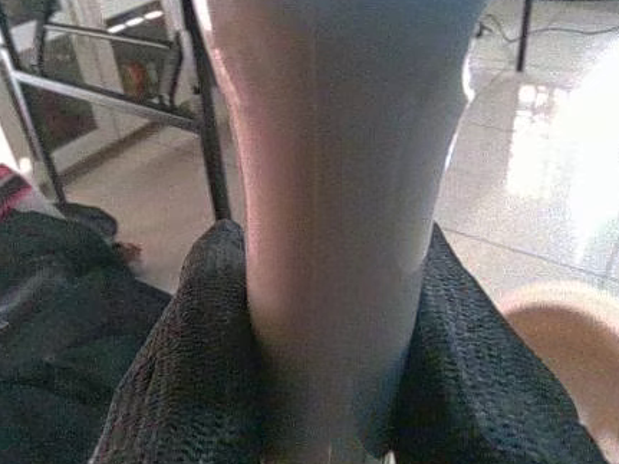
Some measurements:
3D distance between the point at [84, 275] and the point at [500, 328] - 950 mm
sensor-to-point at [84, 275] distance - 933 mm
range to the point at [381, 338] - 63 mm
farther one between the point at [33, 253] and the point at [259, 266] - the point at [33, 253]
